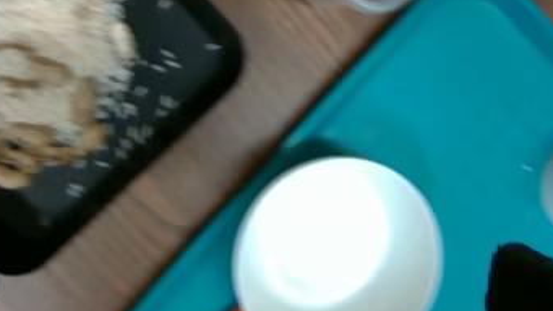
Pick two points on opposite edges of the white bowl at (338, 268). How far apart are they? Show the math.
Actual size ≈ 12.1 cm
Edge pixels: (234, 261), (441, 261)
Apparent size = 441 − 234 = 207 px
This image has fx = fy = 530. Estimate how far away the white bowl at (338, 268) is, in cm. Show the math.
Distance from the camera = focal length × actual size ÷ apparent size = 530 × 12.1 ÷ 207 = 31.0 cm
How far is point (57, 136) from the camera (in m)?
0.31
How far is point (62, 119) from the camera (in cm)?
31.1
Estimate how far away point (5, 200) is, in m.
0.32
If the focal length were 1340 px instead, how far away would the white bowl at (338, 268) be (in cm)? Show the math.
Distance from the camera = focal length × actual size ÷ apparent size = 1340 × 12.1 ÷ 207 = 78.3 cm
